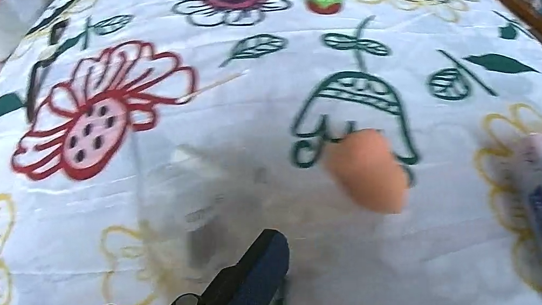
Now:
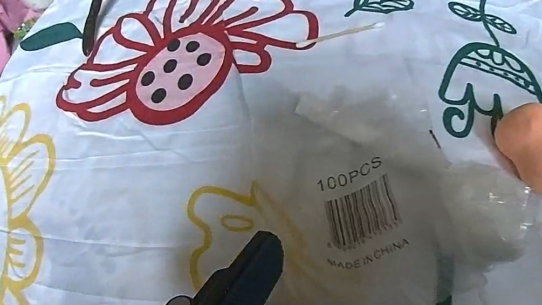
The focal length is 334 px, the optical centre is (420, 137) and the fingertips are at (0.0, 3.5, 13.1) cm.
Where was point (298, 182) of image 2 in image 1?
[171, 218]
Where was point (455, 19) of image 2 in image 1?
[325, 51]
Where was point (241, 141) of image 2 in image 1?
[134, 189]
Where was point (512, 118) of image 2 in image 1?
[343, 147]
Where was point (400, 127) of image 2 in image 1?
[248, 165]
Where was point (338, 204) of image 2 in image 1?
[196, 233]
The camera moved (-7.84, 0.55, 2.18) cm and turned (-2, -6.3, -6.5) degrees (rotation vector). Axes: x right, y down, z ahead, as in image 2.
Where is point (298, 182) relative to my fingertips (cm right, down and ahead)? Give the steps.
Same point in image 1: (171, 218)
Lens distortion: too large to triangulate
Estimated depth ≈ 15.1 cm
Right of the camera ≈ -5.8 cm
Down from the camera ≈ 2.2 cm
Offset = (right, down, depth) − fingertips = (-5.8, 2.2, 15.1) − (0.0, 3.5, 13.1) = (-5.8, -1.3, 2.0) cm
If I closed now, would that point be between the fingertips? no
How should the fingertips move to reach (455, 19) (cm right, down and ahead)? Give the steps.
Same point in image 1: (325, 51)
Lens distortion: too large to triangulate
Estimated depth ≈ 28.6 cm
Right of the camera ≈ 3.2 cm
Down from the camera ≈ -10.7 cm
Offset = (right, down, depth) − fingertips = (3.2, -10.7, 28.6) − (0.0, 3.5, 13.1) = (3.2, -14.2, 15.5) cm
If I closed now, would that point be between the fingertips? no
